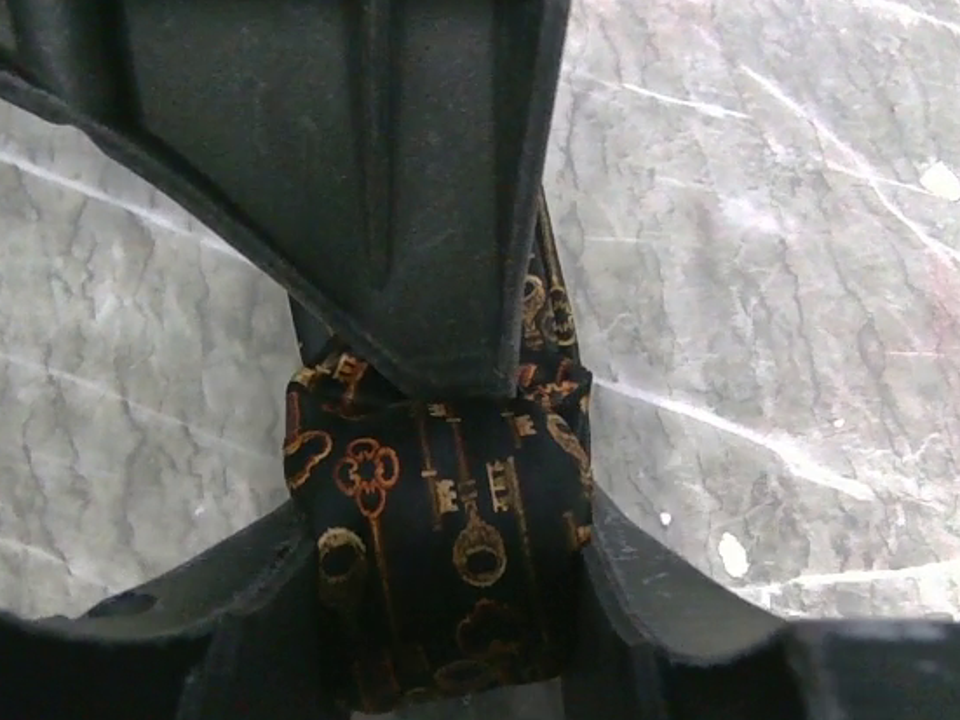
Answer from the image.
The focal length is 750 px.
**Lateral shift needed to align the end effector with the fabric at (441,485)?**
0.2 cm to the left

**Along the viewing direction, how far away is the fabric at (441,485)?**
10.9 cm

